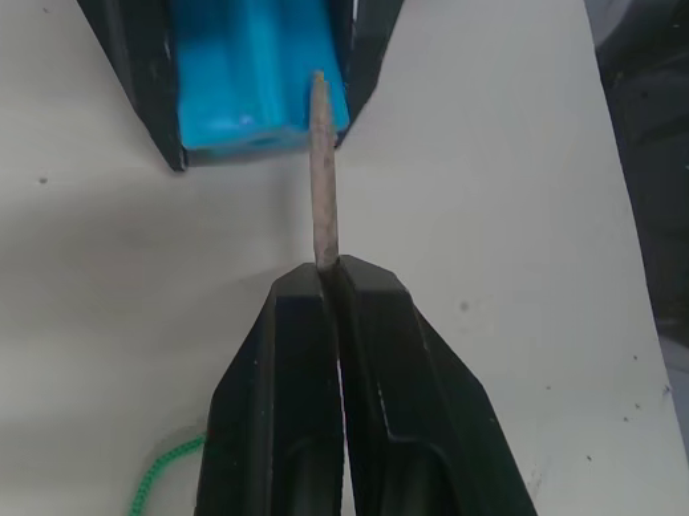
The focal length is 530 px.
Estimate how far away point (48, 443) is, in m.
0.102
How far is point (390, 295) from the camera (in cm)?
7.6
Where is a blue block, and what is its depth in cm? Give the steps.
Pixel: (252, 35)
Endpoints: (177, 63), (334, 47)
Apparent size = √((334 − 177)² + (63 − 47)²) = 158 px
Actual size ≈ 2.9 cm
Distance = focal length × actual size / apparent size = 530 × 2.9 / 158 = 9.7 cm
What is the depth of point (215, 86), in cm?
9.3
